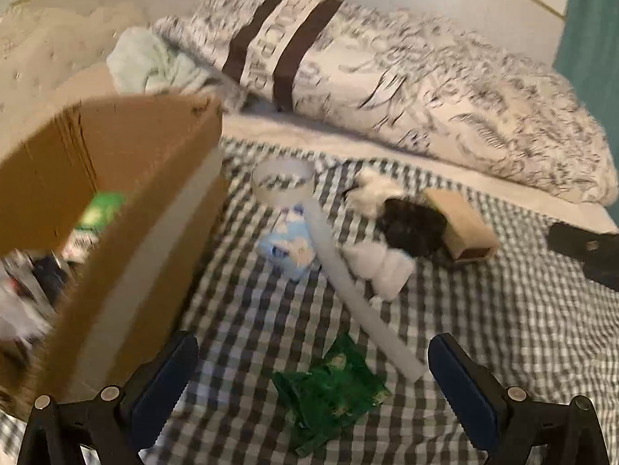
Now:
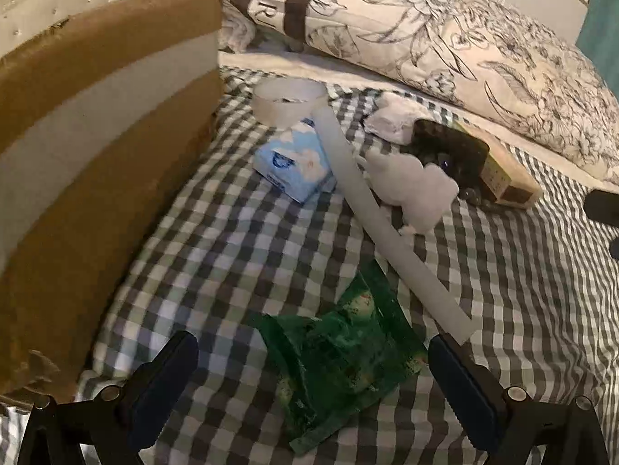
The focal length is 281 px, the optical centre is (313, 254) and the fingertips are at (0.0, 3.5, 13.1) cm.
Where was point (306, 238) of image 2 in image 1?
[301, 311]
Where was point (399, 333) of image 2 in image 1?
[366, 378]
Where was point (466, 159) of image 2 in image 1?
[429, 228]
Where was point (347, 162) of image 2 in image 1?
[329, 250]
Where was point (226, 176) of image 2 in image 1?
[237, 260]
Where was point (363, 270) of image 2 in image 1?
[340, 337]
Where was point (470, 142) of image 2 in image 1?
[431, 215]
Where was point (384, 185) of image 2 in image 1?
[357, 267]
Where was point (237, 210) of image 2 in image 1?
[249, 291]
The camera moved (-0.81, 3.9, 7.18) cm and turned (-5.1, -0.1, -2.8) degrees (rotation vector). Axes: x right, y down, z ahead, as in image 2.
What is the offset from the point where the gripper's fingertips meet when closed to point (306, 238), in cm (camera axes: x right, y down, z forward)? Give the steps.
Same point in image 1: (301, 311)
Lens distortion: small
With the camera's turn undone = (301, 311) rotated by (5.1, 0.1, 2.8) degrees = (300, 285)
Shift in y = 285 - 238 = 47 px
Pixels from centre = 285 - 254 = 31 px
Depth = (focal length * move down - pixels from centre * move ahead) / shift = (281 * 3.9 - 31 * 7.18) / 47 = (1095.9 - 222.58) / 47 = 873.32 / 47 = 18.6 cm
Right of the camera = (x - centre x) * depth / focal length = (306 - 313) * 18.6 / 281 = -0.5 cm
Down from the camera = (y - centre y) * depth / focal length = (238 - 254) * 18.6 / 281 = -1.1 cm
From the fingertips = (right, down, depth) - fingertips = (-0.5, -1.1, 18.6) - (0.0, 3.5, 13.1) = (-0.5, -4.6, 5.5) cm
Between the fingers? no
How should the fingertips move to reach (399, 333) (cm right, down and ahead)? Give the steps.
Same point in image 1: (366, 378)
Lens distortion: small
With the camera's turn undone = (366, 378) rotated by (5.1, 0.1, 2.8) degrees = (359, 352)
Shift in x = 359 - 399 = -40 px
Pixels from centre = 359 - 313 = 46 px
Depth = (focal length * move right - pixels from centre * move ahead) / shift = (281 * (-0.81) - 46 * 7.18) / (-40) = (-227.61 - 330.28) / (-40) = -557.89 / (-40) = 13.9 cm
Right of the camera ~ 4.5 cm
Down from the camera ~ 4.2 cm
From the fingertips = (right, down, depth) - fingertips = (4.5, 4.2, 13.9) - (0.0, 3.5, 13.1) = (4.5, 0.7, 0.8) cm
Between the fingers? maybe
